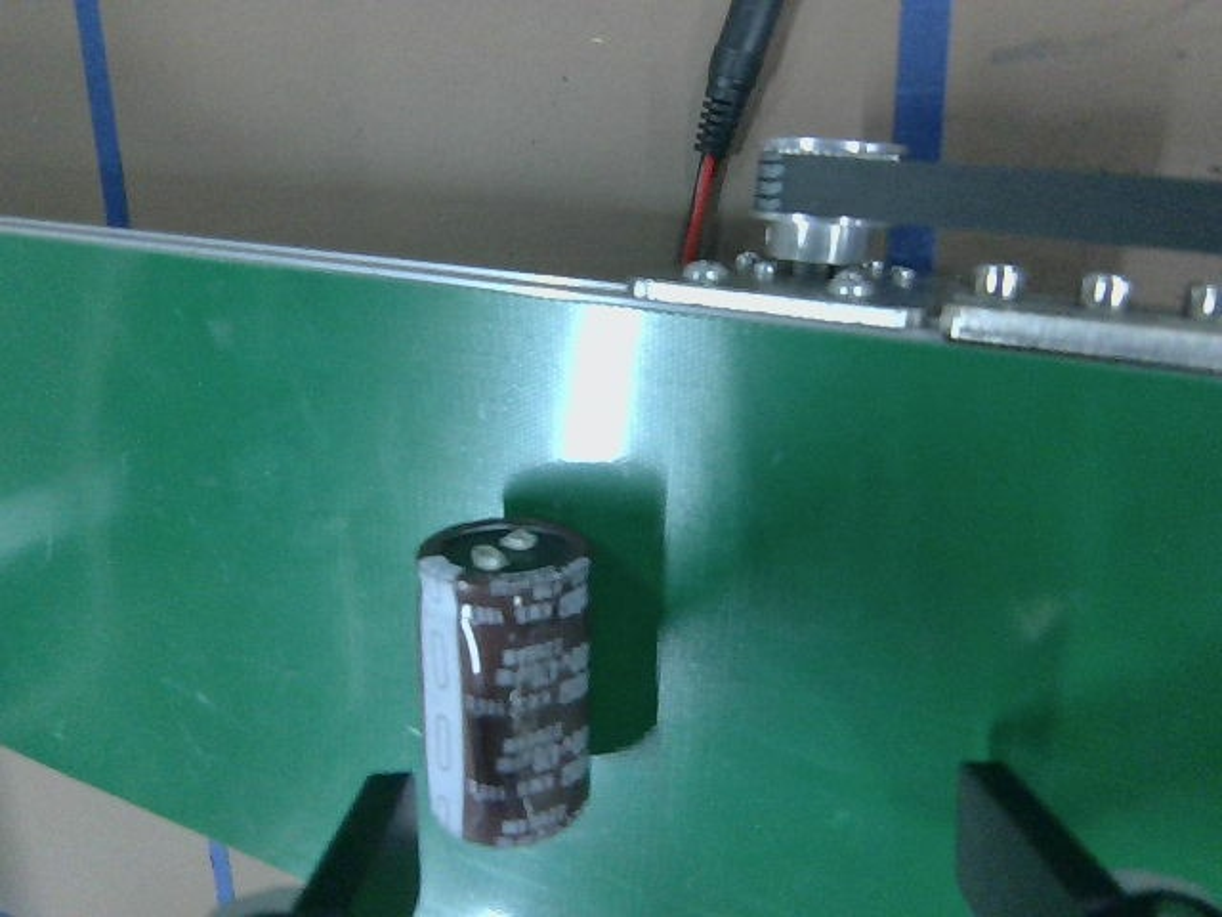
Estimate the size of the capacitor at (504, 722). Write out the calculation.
True span ≈ 5.6 cm
Opposite edges: (504, 520), (504, 845)
Span in the image = 845 - 520 = 325 px
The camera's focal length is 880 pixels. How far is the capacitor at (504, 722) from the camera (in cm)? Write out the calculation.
Depth = focal length · true span / span in the image = 880 · 5.6 / 325 = 15.2 cm
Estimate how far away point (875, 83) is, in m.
0.19
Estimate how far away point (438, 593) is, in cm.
14.4
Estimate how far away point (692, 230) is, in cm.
20.7
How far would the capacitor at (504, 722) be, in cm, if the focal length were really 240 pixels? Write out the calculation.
Depth = focal length · true span / span in the image = 240 · 5.6 / 325 = 4.1 cm
